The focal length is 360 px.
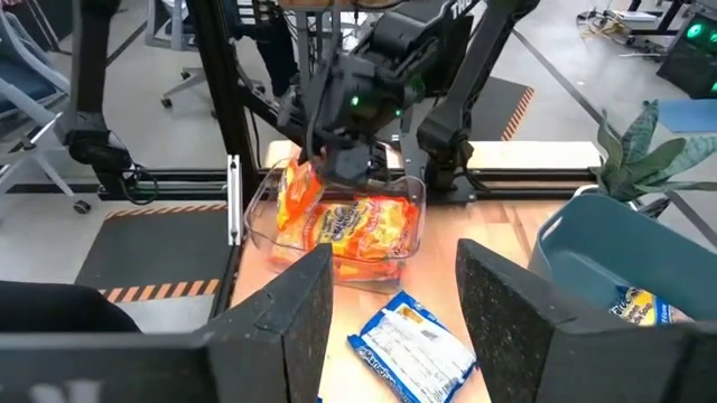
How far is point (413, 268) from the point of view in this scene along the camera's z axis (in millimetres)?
591

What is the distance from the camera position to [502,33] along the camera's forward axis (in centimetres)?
51.7

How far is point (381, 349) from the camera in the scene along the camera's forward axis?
0.468 meters

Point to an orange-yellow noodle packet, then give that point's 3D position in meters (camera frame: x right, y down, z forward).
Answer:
(294, 199), at (-0.100, -0.002, 0.571)

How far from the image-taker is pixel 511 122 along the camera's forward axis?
2351 mm

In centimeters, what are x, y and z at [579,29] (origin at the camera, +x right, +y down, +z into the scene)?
(220.1, -170.2, 356.1)

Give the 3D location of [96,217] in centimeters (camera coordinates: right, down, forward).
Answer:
(-120.3, 7.6, 166.0)

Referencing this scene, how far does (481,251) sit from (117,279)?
5.482ft

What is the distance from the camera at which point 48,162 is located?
1857 mm

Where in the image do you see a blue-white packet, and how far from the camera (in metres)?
(409, 335), 0.482 metres

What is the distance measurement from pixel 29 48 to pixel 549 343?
2.056 metres

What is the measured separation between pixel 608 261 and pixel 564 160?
276 millimetres

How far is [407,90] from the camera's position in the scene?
1.323ft

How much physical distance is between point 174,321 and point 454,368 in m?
1.168

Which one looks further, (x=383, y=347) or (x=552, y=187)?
(x=552, y=187)

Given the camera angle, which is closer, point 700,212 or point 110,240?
point 110,240

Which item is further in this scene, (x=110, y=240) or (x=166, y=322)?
(x=110, y=240)

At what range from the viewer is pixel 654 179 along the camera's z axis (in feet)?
1.674

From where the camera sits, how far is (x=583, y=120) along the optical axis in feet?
7.844

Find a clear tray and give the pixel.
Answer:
(252, 218)
